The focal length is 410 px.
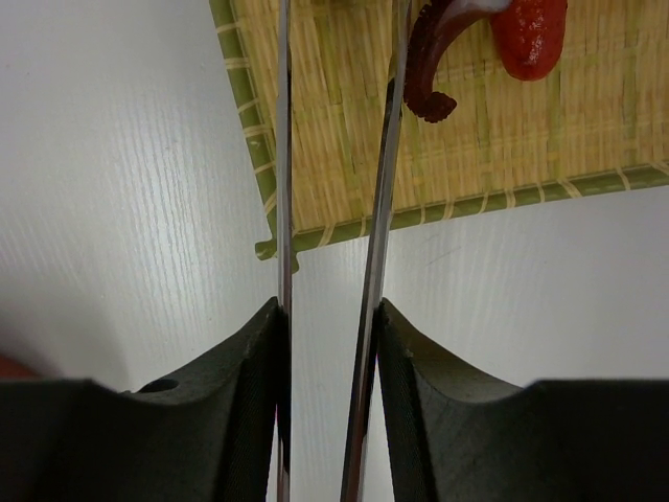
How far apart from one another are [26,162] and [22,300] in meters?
0.084

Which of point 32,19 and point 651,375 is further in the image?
point 651,375

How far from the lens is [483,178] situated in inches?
8.23

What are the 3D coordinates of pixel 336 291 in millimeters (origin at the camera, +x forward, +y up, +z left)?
(241, -23, -2)

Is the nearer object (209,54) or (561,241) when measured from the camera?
(209,54)

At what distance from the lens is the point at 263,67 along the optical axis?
0.602ft

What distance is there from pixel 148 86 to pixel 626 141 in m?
0.232

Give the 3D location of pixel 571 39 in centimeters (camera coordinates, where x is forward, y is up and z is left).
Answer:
(18.5, 9.7, -10.9)

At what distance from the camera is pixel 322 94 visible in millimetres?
190

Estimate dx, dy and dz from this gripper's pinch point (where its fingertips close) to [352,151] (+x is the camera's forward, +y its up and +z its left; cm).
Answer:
(5.1, 7.0, -1.2)

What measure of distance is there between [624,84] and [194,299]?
0.248 metres

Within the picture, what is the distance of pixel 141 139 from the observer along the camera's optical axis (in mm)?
202

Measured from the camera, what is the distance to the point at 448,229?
0.750ft

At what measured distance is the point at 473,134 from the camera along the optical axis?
0.660ft

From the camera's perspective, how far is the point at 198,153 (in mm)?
206

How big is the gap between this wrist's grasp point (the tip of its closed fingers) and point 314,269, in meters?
0.087

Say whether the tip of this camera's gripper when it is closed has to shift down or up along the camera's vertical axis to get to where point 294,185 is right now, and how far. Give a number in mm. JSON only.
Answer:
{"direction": "up", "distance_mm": 53}

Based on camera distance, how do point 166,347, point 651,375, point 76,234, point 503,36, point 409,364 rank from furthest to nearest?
point 651,375 → point 166,347 → point 76,234 → point 503,36 → point 409,364

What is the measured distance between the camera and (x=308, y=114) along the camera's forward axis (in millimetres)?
193

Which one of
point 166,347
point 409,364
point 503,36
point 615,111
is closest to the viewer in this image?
point 409,364

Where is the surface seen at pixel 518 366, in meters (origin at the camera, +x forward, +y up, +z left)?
(0.271, -0.077, -0.125)

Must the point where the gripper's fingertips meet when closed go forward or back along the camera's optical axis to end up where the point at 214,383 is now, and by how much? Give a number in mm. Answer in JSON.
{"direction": "back", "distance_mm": 73}

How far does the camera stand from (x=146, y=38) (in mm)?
184

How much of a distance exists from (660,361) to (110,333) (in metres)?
0.361

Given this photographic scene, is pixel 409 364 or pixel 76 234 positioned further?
pixel 76 234

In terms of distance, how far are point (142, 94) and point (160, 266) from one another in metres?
0.091
